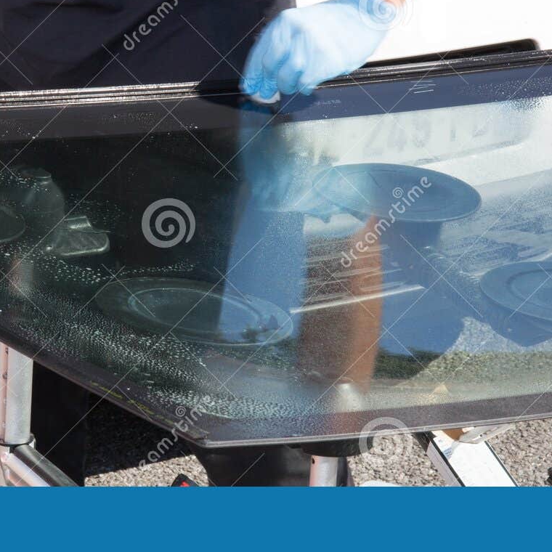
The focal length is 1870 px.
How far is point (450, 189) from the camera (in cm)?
195.7
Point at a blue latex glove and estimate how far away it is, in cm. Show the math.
Pixel: (317, 44)
Edges: (242, 85), (391, 2)
Span in the image = √((391 - 242)² + (85 - 2)²) = 171 px
Real span ≈ 18.9 cm
Depth = focal length × real span / span in the image = 1870 × 18.9 / 171 = 206.7 cm
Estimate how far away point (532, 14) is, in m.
2.998
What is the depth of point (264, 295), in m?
1.739
